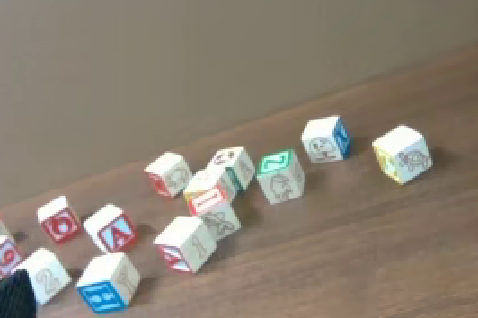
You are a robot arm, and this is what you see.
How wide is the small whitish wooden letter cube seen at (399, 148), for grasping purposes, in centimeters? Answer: 3.9 centimeters
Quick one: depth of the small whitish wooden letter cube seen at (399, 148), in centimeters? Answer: 44.4 centimeters
